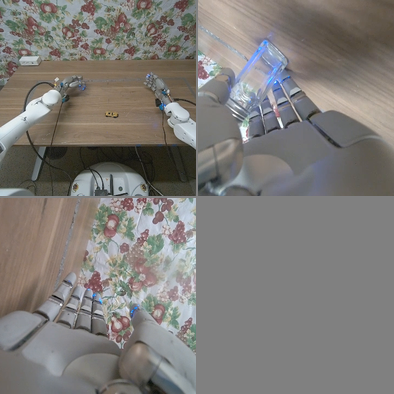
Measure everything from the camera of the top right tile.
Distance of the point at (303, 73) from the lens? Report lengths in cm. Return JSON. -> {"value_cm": 16.2}
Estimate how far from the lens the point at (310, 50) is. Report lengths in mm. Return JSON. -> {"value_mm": 122}
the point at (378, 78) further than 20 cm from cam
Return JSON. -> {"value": false}
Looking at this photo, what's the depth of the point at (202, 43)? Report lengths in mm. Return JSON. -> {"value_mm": 340}
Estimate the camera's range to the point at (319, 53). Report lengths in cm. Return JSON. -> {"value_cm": 11.9}
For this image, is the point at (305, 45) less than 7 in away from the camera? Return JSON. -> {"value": true}
